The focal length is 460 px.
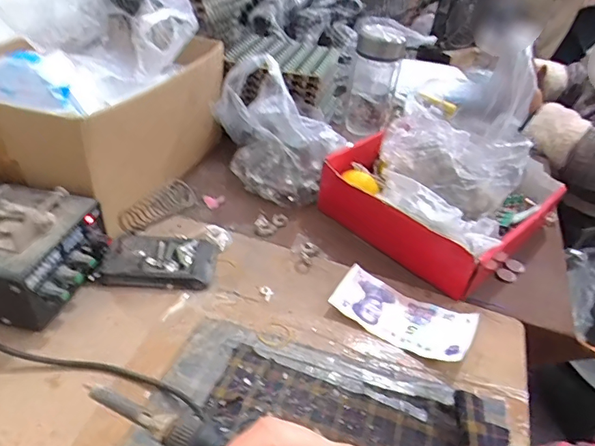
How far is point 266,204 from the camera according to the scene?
1.886 feet

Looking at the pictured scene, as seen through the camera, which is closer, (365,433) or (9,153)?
(365,433)

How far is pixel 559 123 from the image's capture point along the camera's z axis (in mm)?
724

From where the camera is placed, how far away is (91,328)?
1.347 feet

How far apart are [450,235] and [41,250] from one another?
0.368m

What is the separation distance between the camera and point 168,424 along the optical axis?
0.214 meters

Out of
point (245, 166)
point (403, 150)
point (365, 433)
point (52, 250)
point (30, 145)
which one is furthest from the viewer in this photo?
point (245, 166)

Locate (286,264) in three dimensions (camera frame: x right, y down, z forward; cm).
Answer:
(-1.1, 4.5, 49.4)

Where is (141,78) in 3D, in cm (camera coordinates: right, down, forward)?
(-17.8, -16.6, 52.1)

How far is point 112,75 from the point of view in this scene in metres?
0.507

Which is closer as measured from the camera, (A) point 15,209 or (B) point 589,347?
(A) point 15,209

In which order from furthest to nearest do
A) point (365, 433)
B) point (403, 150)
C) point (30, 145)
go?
point (403, 150) > point (30, 145) > point (365, 433)

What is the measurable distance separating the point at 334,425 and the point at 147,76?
1.372ft

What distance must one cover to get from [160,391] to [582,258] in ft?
2.084

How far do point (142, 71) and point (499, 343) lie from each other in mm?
484

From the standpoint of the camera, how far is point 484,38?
1.272m

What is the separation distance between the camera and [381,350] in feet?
1.367

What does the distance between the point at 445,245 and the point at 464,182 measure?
7.6 cm

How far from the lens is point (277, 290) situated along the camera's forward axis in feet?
1.523

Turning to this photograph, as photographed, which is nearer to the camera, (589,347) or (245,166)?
(589,347)

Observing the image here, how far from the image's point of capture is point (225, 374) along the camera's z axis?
379 mm

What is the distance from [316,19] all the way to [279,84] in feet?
1.116

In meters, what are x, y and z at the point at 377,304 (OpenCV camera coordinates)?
(0.080, 0.082, 0.457)
